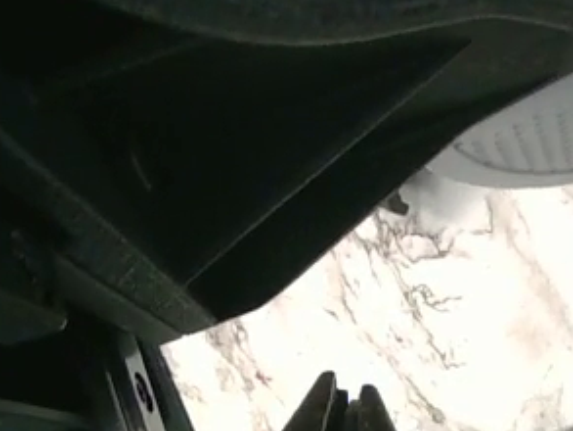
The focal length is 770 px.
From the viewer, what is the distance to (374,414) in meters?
0.118

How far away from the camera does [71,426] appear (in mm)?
92

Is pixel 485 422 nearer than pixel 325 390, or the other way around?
pixel 325 390

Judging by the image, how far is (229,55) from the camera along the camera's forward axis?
0.084 metres

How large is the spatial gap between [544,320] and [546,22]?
25.5 centimetres

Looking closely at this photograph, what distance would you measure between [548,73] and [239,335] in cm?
38.6

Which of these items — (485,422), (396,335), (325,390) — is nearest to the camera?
(325,390)

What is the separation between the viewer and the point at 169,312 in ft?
0.329

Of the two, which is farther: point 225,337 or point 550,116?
point 225,337

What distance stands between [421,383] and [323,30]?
331mm

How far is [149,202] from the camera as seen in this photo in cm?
9.3

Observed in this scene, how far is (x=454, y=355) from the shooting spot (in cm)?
36.4

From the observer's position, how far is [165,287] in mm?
92

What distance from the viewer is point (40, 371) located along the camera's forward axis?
0.092 m

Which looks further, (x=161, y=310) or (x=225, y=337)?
(x=225, y=337)

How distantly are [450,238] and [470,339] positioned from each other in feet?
0.170

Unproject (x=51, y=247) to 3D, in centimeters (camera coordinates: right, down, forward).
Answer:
(-2.1, 0.3, 7.2)

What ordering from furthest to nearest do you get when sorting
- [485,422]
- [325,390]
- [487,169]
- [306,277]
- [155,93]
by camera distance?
[306,277] > [485,422] > [487,169] > [325,390] > [155,93]

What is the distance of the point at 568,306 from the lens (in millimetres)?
324

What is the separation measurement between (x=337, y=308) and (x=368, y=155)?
12.43 inches

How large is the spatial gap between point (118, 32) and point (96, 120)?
20 millimetres

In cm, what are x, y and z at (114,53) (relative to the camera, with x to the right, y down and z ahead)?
(-1.3, -1.3, 6.5)

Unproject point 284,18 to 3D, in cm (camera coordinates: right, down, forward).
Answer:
(0.0, -1.5, 6.3)
